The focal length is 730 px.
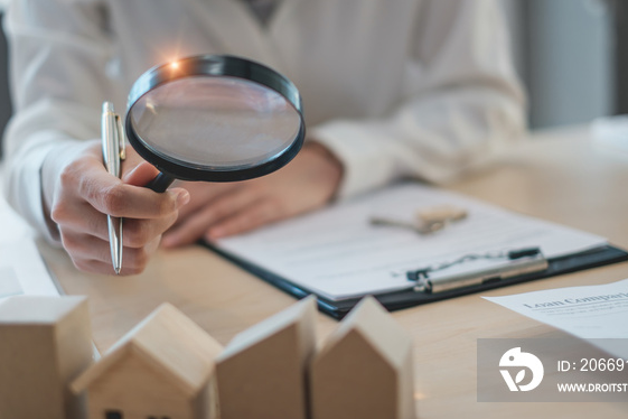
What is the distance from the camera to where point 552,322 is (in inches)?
21.4

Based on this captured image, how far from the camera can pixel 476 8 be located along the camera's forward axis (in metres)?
1.20

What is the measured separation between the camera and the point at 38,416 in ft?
1.56

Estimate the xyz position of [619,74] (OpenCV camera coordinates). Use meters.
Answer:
(1.06, -0.47, 2.54)

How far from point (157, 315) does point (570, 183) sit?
76cm

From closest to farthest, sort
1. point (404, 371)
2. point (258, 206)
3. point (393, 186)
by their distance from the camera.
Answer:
1. point (404, 371)
2. point (258, 206)
3. point (393, 186)

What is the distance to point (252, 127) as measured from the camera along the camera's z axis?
1.75ft

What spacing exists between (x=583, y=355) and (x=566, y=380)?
0.04 m

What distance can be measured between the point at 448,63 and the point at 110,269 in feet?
2.45

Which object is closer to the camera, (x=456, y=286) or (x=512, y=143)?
(x=456, y=286)

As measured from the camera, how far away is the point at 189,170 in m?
0.52

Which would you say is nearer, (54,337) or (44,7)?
(54,337)

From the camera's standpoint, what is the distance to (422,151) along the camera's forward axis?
1128 millimetres

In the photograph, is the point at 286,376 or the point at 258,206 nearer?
the point at 286,376

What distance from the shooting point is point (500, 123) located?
1218mm

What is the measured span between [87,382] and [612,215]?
0.69 metres

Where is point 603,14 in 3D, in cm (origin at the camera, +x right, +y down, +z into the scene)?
(105, -71, 265)

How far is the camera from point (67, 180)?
642 millimetres

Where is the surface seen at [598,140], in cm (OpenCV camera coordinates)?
(51, -12, 131)

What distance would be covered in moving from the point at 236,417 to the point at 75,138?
0.55 metres

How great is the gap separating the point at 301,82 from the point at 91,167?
683 mm

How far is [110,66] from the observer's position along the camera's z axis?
1219mm

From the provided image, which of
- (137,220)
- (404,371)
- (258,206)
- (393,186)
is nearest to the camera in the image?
(404,371)
